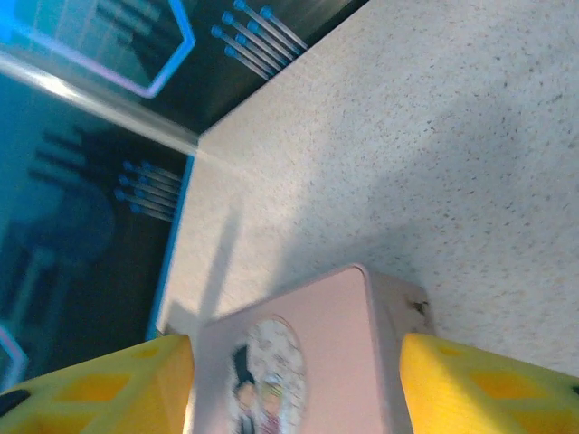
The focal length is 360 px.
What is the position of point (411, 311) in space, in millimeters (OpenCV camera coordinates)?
(92, 70, 271)

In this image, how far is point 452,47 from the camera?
1.190ft

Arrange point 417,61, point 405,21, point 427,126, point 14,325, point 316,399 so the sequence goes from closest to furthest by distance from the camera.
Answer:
point 316,399
point 427,126
point 417,61
point 405,21
point 14,325

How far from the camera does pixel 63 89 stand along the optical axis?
0.741 meters

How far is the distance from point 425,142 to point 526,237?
0.137 m

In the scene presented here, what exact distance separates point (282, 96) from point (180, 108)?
32.5cm

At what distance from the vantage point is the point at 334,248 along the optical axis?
1.323 feet

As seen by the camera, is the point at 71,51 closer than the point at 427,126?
No

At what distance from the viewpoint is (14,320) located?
630mm

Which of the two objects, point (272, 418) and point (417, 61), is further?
point (417, 61)

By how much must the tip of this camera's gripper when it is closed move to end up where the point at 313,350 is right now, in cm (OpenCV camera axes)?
(1.6, 6.3, 17.2)

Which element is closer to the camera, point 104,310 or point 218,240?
point 218,240

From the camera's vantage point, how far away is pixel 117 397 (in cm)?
6.2

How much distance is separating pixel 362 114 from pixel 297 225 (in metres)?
0.163

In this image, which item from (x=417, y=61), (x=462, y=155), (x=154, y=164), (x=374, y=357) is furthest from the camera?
(x=154, y=164)

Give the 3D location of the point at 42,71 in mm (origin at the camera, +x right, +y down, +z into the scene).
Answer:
(-507, -305, 717)

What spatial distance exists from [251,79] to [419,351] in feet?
2.328

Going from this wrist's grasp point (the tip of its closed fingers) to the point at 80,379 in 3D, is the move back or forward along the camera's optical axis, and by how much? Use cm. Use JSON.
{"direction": "back", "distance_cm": 2.3}

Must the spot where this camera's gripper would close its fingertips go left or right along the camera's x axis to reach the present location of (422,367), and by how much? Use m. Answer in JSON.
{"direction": "right", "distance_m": 0.028}

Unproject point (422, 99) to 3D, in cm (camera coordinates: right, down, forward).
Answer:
(13.9, -12.7, 37.1)

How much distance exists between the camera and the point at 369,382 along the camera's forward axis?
22.0cm

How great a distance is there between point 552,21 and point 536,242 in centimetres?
19.1

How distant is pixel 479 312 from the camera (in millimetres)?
265

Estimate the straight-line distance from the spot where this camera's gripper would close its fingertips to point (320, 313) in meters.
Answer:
0.183

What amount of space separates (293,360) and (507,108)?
0.274 meters

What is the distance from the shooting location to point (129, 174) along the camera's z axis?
0.818 m

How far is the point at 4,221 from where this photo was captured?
64.9 cm
